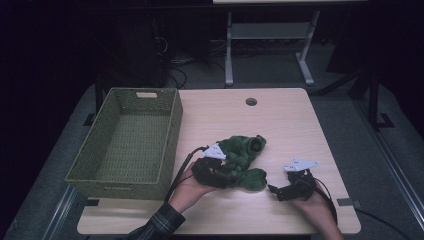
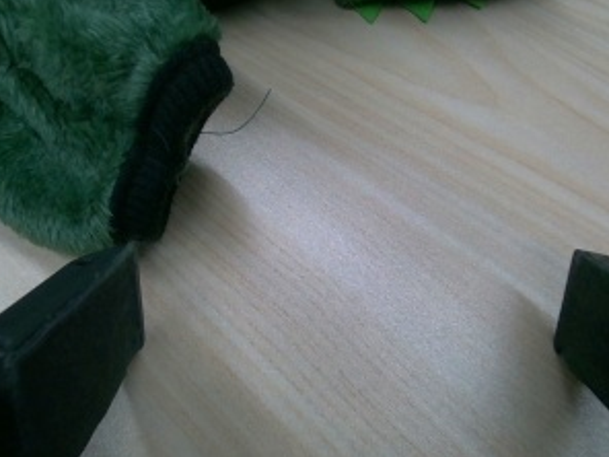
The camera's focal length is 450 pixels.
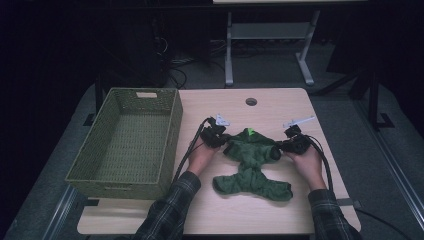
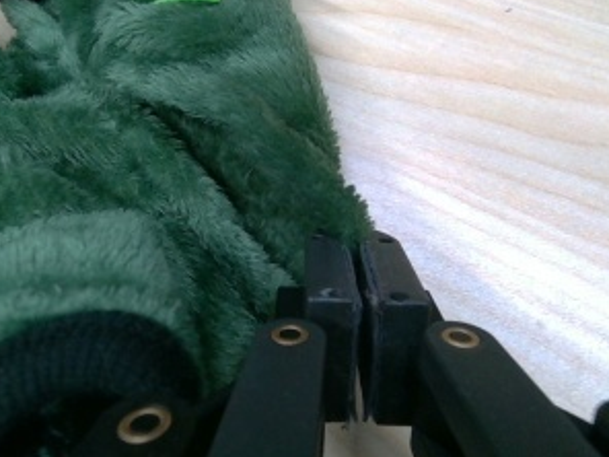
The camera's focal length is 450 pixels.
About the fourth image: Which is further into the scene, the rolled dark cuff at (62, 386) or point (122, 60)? point (122, 60)
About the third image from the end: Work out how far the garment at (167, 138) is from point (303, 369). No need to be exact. 54 mm
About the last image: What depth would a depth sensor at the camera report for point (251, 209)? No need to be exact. 100 mm
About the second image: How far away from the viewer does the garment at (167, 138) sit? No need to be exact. 83 mm
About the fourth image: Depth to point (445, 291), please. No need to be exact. 117 mm
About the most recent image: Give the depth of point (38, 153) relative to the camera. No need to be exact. 96 mm
